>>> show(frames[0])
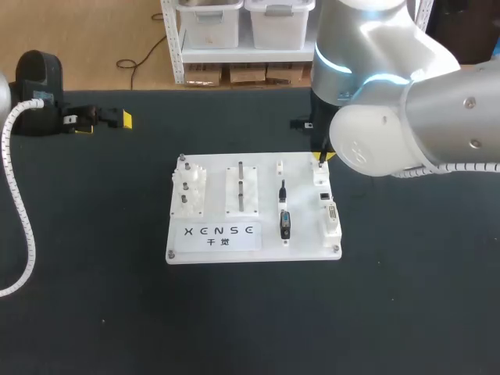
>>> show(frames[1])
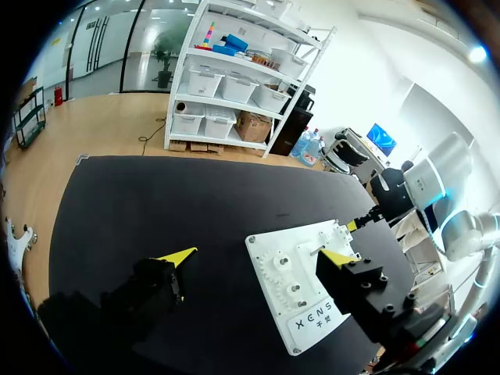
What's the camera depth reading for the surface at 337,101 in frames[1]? 2.03 meters
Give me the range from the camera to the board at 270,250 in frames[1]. 0.30 meters
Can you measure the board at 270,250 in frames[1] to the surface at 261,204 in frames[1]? 0.12 meters
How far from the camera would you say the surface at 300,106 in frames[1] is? 1.60 meters
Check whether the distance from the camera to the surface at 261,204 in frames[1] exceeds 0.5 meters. no
